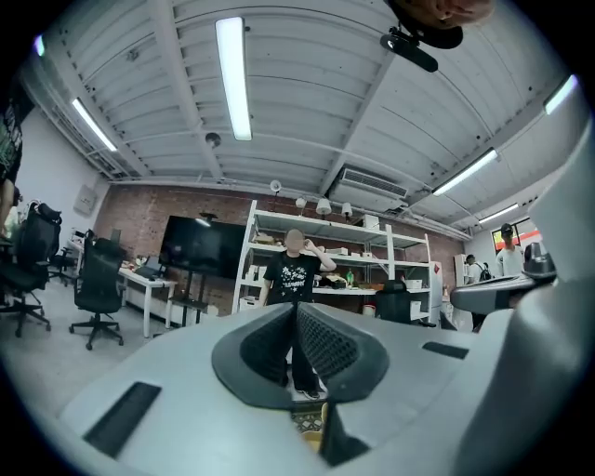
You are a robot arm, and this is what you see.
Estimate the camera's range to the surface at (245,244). 4.9 feet
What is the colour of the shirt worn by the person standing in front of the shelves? The shirt is black with a pale print.
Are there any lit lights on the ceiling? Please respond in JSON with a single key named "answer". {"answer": "yes"}
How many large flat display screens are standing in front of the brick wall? One screen
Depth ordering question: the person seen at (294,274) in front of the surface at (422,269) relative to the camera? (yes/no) Yes
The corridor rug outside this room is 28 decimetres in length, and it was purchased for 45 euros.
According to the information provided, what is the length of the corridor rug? 28 decimetres
